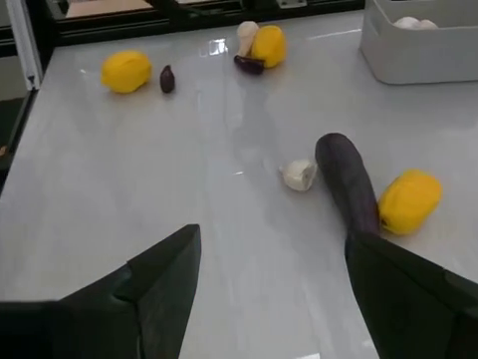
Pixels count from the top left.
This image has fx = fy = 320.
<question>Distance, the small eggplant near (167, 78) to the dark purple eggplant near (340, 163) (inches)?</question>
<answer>Approximately 10.3 in</answer>
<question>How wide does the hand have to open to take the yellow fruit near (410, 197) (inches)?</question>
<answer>Approximately 1.5 in</answer>
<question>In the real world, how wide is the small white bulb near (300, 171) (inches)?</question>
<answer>Approximately 1.3 in</answer>
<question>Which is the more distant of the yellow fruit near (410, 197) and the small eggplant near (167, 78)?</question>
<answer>The small eggplant</answer>
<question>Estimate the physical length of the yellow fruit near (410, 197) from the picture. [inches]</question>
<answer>Approximately 2.5 in</answer>
